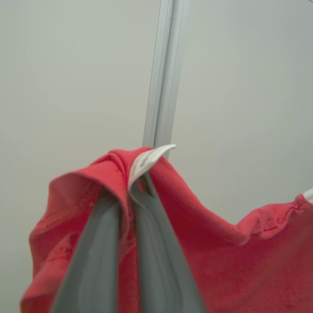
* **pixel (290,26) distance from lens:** 62.3 cm
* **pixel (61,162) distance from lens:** 40.2 cm
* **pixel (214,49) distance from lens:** 52.3 cm
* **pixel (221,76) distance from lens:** 54.3 cm
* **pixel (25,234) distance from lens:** 38.7 cm
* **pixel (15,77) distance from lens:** 34.8 cm
